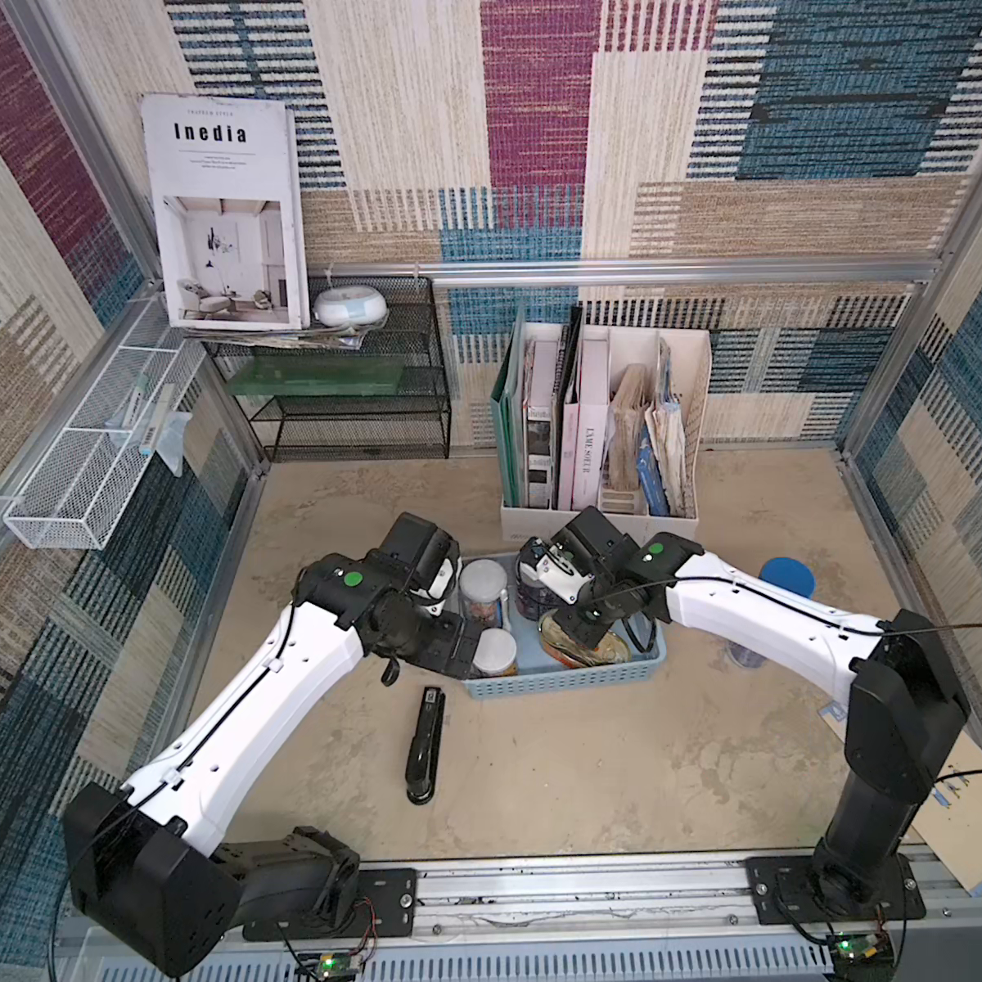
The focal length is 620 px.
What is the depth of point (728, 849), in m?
0.797
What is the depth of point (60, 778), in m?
0.749
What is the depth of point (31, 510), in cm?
66.5
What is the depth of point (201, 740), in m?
0.433
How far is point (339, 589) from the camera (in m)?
0.524
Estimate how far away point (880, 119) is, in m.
0.816
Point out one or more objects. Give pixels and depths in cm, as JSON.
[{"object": "Inedia white magazine", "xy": [226, 172], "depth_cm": 77.4}, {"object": "black stapler", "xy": [423, 761], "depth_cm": 81.9}, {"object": "green folder", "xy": [507, 398], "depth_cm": 86.6}, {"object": "black wire shelf", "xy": [365, 376], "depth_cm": 104.8}, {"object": "pink book", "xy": [583, 486], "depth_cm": 105.4}, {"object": "green tray on shelf", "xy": [343, 376], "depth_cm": 104.1}]
